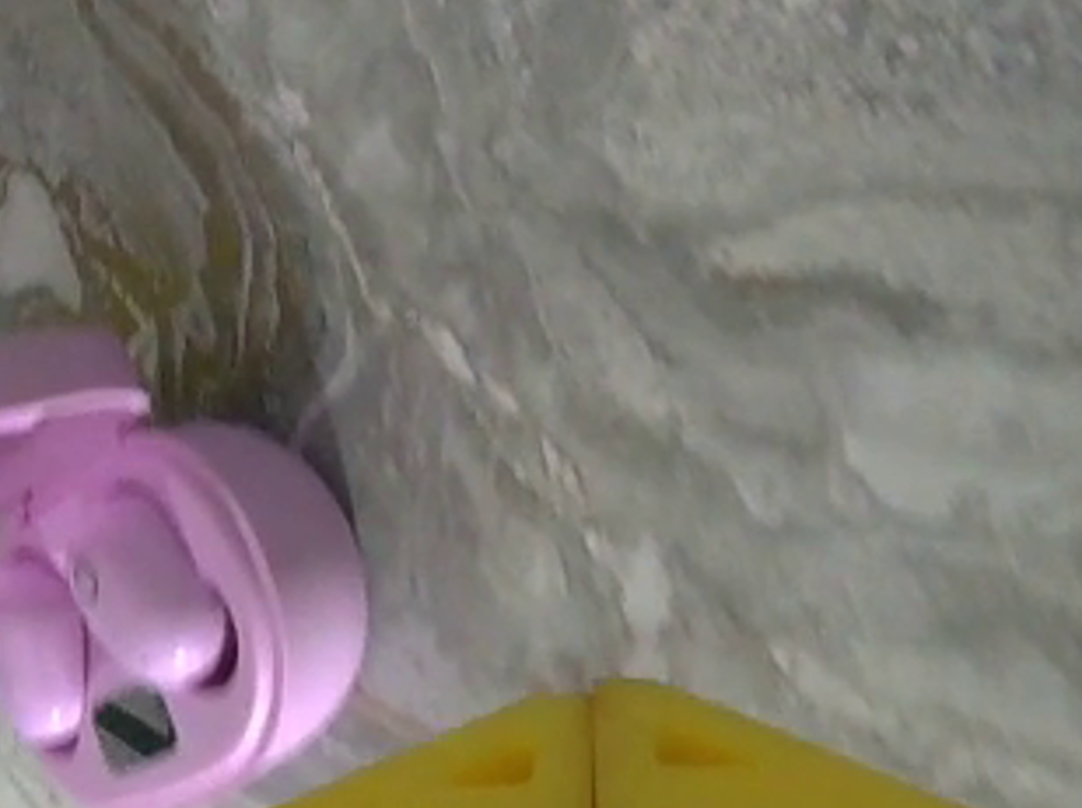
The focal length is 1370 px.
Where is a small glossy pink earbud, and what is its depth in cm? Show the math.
Pixel: (26, 613)
Opposite edges: (31, 557), (31, 739)
Span in the image = 739 - 557 = 182 px
Actual span ≈ 2.1 cm
Distance = focal length · actual span / span in the image = 1370 · 2.1 / 182 = 15.8 cm
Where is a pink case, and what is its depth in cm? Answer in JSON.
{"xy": [40, 404], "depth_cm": 13.3}
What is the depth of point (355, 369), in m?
0.151
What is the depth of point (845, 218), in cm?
11.4
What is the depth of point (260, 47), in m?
0.155
